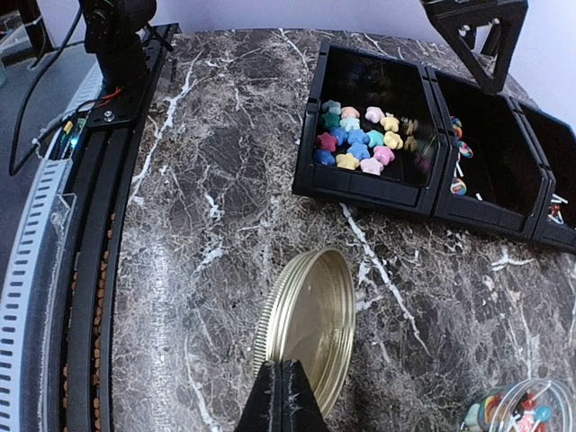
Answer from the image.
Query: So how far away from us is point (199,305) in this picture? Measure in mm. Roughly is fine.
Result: 221
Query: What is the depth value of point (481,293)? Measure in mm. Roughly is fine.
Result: 235
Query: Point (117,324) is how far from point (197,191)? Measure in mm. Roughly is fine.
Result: 137
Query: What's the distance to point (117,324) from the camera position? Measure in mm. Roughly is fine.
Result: 205
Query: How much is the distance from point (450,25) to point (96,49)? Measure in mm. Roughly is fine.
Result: 357
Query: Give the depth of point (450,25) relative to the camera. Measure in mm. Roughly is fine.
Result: 146
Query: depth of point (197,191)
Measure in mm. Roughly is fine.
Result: 277
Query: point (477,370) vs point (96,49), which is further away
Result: point (96,49)
